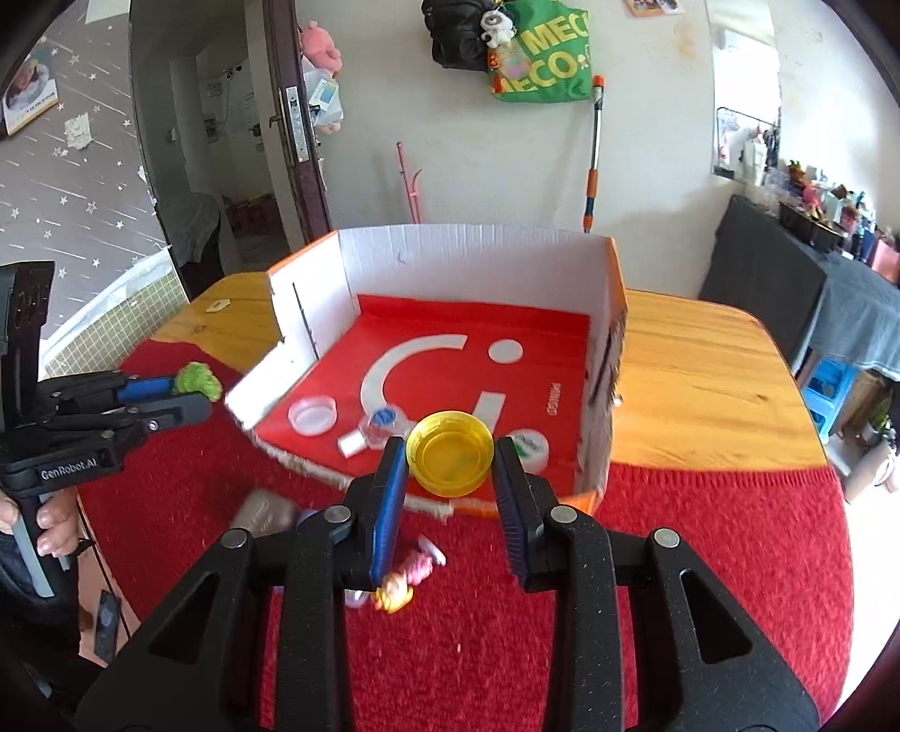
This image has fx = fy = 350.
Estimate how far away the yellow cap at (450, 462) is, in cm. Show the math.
Actual span ≈ 3.1 cm
Edges: (450, 410), (450, 498)
Span in the image = 498 - 410 = 88 px
Depth = focal length × actual span / span in the image = 350 × 3.1 / 88 = 12.3 cm
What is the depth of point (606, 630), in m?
0.039
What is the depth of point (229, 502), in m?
0.219
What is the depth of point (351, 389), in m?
0.307
